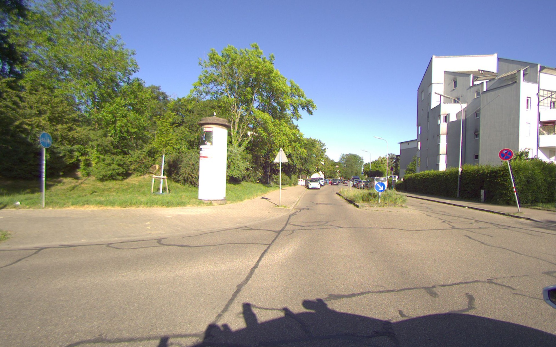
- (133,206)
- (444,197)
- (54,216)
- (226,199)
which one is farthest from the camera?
(444,197)

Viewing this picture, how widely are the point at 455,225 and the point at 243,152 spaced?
2131 centimetres

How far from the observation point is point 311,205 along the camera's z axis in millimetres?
14782

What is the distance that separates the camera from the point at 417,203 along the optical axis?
17.3 meters

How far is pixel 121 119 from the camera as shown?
17.7m

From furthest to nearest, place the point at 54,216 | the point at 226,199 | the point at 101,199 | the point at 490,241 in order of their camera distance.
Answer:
the point at 226,199 → the point at 101,199 → the point at 54,216 → the point at 490,241

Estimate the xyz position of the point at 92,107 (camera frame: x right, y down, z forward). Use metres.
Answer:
(-12.92, -4.52, 19.61)

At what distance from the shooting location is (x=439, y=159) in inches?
1591

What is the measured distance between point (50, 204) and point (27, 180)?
678 cm

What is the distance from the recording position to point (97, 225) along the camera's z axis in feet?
26.1

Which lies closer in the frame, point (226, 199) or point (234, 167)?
point (226, 199)

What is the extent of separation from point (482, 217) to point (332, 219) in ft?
22.0

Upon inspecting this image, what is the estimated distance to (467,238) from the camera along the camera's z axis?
7.27m

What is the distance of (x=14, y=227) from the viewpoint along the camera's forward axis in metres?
7.23

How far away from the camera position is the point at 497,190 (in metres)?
19.3

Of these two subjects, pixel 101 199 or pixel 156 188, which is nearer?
pixel 101 199

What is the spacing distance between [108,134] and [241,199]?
10.5m

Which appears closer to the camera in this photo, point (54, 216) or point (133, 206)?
point (54, 216)

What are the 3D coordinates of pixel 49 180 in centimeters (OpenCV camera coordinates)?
(-1317, 27, 1625)

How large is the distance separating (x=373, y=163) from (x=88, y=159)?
67974 mm

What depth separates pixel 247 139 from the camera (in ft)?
100

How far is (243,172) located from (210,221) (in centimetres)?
1922

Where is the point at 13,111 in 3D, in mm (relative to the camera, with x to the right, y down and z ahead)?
(-13892, -3230, 14870)
